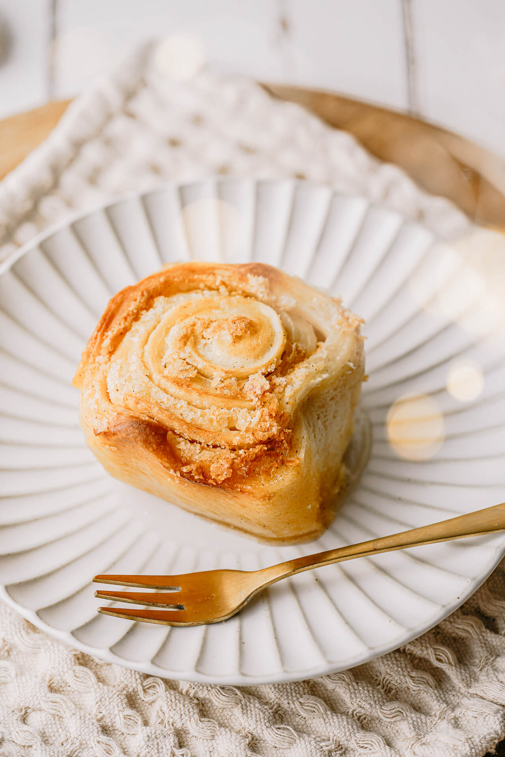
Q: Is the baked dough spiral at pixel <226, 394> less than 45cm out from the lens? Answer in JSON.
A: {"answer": true}
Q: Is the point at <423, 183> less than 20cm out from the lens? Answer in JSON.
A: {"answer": false}
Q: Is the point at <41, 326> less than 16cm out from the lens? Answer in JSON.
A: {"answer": false}
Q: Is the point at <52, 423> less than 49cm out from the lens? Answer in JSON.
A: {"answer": true}
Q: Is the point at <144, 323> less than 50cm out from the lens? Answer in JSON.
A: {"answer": true}
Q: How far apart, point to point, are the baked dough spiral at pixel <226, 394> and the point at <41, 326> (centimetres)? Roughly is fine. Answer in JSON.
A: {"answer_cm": 9}
